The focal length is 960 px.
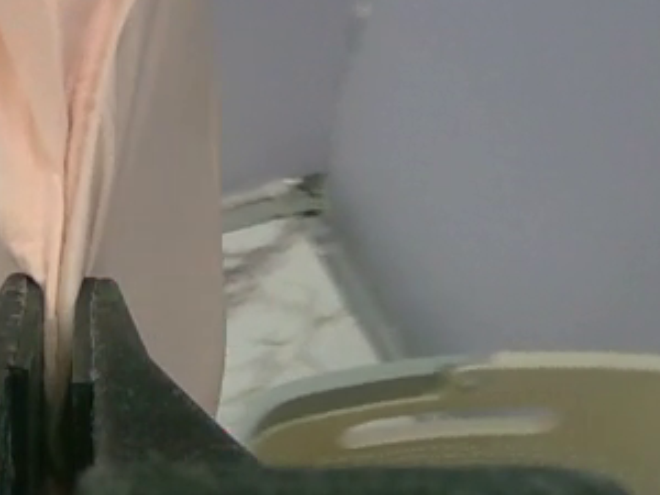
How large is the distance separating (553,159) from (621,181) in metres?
0.050

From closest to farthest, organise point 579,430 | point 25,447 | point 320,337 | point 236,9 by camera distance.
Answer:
point 25,447
point 579,430
point 236,9
point 320,337

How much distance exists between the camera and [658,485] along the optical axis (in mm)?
556

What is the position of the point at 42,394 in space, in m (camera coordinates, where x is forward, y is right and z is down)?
(0.104, -0.032, 0.017)

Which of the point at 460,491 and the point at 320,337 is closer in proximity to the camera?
the point at 460,491

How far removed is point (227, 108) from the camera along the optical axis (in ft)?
2.408

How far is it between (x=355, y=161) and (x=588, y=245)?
0.827 feet

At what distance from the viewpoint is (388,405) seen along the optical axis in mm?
506

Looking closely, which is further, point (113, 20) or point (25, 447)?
point (113, 20)

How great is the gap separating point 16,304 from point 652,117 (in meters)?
0.444

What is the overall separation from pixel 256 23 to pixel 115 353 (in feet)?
1.961

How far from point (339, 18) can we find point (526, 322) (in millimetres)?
250

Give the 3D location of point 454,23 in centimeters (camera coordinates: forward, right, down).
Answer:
(63.1, 7.6, -14.3)

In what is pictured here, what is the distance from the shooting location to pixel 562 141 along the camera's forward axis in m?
0.578

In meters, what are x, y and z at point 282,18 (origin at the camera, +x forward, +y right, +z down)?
(0.686, -0.035, -0.164)

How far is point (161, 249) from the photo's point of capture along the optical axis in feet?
0.504

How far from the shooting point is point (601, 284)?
58.5 cm

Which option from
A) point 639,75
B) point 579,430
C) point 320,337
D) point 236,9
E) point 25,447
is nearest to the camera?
point 25,447

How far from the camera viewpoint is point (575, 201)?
584mm

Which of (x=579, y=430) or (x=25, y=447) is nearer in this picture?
(x=25, y=447)

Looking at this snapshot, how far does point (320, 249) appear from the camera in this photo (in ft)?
2.594

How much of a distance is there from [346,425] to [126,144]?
383 mm

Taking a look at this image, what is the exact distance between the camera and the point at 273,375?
706 millimetres
